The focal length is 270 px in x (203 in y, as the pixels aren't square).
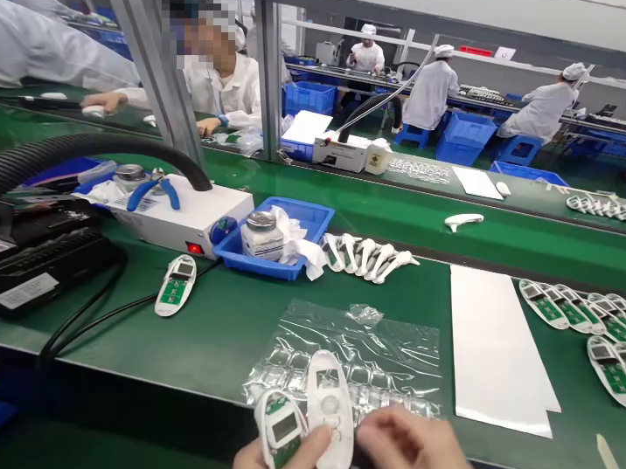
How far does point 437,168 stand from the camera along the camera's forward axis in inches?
36.77

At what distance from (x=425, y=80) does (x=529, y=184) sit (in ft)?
8.076

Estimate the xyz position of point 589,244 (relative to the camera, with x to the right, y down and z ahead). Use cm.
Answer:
(71.2, 3.6, 59.6)

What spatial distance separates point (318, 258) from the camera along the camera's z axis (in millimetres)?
448

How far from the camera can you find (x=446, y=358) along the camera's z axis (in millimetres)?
360

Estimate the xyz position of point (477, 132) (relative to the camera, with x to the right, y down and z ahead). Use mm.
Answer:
(1675, -1390, 2505)

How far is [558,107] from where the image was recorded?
2.438m

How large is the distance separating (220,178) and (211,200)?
1009 millimetres

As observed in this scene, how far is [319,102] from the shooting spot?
2806 millimetres

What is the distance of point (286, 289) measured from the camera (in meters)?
0.455

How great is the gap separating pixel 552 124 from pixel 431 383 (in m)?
3.686

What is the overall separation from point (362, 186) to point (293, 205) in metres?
0.391

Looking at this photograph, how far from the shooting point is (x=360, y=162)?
2.634 ft

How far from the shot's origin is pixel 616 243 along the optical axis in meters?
0.607

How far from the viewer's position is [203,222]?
431 mm

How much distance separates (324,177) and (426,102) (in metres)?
2.637

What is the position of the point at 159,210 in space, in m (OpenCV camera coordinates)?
(-0.222, -0.048, 0.446)

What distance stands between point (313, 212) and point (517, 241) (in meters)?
0.497
